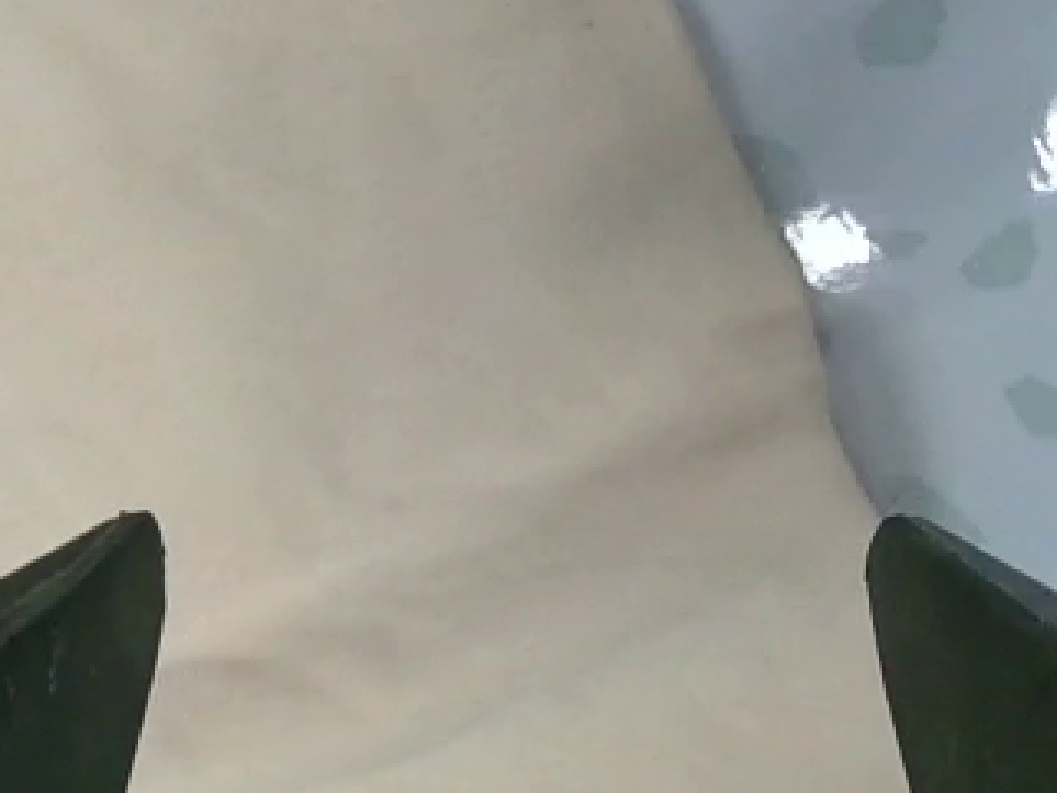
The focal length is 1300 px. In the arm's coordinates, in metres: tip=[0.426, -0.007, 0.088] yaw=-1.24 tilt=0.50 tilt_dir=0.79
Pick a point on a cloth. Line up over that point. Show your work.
Cloth: at (74, 57)
Spot straight below the gripper: (619, 330)
Gap right in the picture: about -0.088 m
Gap up in the picture: about 0.041 m
Picture right, in the arm's axes = (cos(yaw), sin(yaw)) = (cos(-1.24), sin(-1.24)) = (0.325, -0.946)
Picture up, in the arm's axes = (-sin(yaw), cos(yaw)) = (0.946, 0.325)
Move = gap right * picture right + gap up * picture up = -0.088 * (0.325, -0.946) + 0.041 * (0.946, 0.325) = (0.010, 0.097) m
Target = tip + move = (0.426, -0.007) + (0.010, 0.097) = (0.436, 0.090) m
Length of the move = sqrt(0.010^2 + 0.097^2) = 0.098 m
Lined up already (within 0.02 m)? 0.098 >= 0.02, so no
